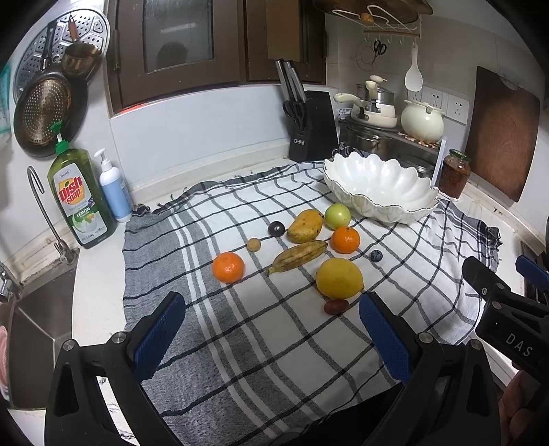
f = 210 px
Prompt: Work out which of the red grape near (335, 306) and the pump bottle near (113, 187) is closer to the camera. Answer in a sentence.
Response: Of the red grape near (335, 306) and the pump bottle near (113, 187), nearest the camera position is the red grape.

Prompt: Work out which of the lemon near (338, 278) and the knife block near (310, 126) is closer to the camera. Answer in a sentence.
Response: Of the lemon near (338, 278) and the knife block near (310, 126), nearest the camera position is the lemon.

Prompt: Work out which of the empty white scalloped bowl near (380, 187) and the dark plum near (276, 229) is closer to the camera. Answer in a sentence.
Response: Of the empty white scalloped bowl near (380, 187) and the dark plum near (276, 229), nearest the camera position is the dark plum.

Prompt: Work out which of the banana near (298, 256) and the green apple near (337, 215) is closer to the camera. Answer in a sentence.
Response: Of the banana near (298, 256) and the green apple near (337, 215), nearest the camera position is the banana.

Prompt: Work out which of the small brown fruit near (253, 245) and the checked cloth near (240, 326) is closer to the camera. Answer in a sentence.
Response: Of the small brown fruit near (253, 245) and the checked cloth near (240, 326), nearest the camera position is the checked cloth.

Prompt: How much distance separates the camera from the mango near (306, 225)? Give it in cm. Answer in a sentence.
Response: Looking through the camera, the mango near (306, 225) is about 34.5 centimetres away.

